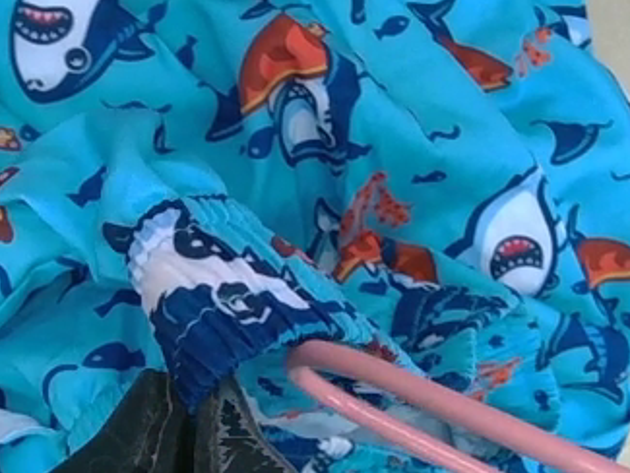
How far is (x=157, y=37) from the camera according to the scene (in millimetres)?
307

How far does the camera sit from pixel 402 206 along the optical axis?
32.9cm

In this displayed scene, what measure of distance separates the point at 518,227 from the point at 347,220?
0.268 feet

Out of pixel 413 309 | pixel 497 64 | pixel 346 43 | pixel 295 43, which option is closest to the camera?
pixel 295 43

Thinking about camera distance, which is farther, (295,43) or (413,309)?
(413,309)

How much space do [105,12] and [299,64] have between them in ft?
0.247

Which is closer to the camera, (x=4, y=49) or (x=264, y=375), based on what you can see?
(x=264, y=375)

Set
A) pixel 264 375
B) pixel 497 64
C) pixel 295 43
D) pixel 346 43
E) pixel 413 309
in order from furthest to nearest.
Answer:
pixel 497 64 > pixel 413 309 > pixel 346 43 > pixel 295 43 > pixel 264 375

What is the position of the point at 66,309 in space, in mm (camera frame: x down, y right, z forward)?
(20, -69, 224)

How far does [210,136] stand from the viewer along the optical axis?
307 mm

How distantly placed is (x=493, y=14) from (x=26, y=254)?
0.820 feet

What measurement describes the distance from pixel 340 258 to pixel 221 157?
66mm

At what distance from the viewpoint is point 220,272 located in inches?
5.91

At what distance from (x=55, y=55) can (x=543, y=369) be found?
23.9 centimetres

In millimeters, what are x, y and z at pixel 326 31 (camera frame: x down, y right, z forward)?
(-71, 3, 291)

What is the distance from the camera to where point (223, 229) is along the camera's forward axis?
0.165 metres

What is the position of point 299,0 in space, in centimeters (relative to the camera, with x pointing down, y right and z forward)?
(-9.0, -0.7, 32.1)

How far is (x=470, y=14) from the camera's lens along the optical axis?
0.378 meters

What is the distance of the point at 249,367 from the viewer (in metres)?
0.139

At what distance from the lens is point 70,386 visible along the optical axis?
0.718ft

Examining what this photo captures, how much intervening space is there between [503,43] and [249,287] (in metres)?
0.267

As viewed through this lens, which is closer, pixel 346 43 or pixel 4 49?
pixel 4 49

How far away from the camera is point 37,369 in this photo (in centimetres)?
22.2
